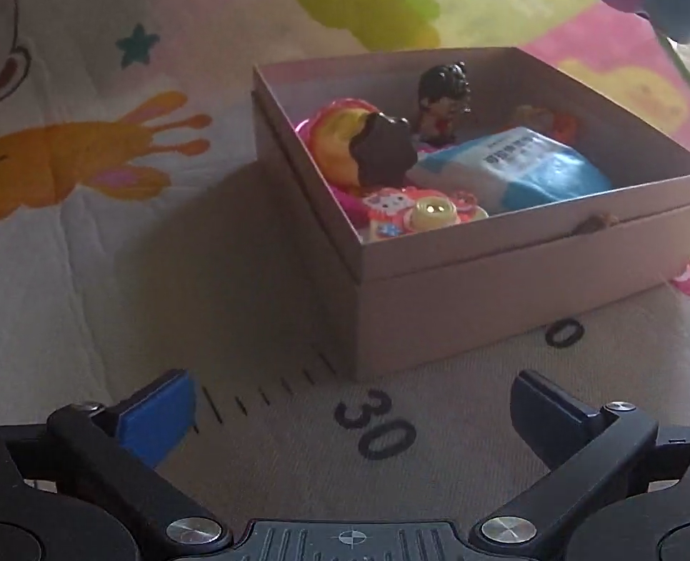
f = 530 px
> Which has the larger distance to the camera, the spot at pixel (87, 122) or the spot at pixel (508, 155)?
the spot at pixel (87, 122)
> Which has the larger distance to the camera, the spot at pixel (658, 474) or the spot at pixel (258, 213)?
the spot at pixel (258, 213)
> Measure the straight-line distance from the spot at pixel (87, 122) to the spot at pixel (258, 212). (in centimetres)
24.3 cm
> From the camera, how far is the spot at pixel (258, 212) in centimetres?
31.0 cm
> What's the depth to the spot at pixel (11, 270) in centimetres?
26.4 cm
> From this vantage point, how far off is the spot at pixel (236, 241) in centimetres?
28.9 cm
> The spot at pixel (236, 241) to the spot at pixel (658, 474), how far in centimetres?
24.4 cm
